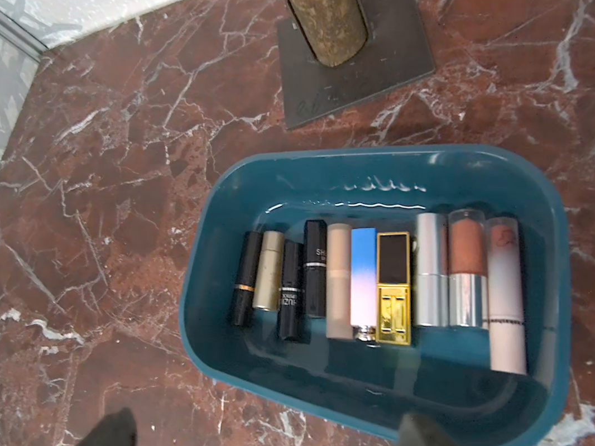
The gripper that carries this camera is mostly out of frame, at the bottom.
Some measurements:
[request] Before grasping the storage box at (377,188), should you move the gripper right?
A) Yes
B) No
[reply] A
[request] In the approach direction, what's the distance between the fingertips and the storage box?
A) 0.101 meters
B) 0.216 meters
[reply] B
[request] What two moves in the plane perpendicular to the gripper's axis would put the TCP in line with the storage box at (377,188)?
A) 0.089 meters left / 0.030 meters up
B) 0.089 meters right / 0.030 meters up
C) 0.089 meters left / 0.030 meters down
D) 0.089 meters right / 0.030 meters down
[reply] D
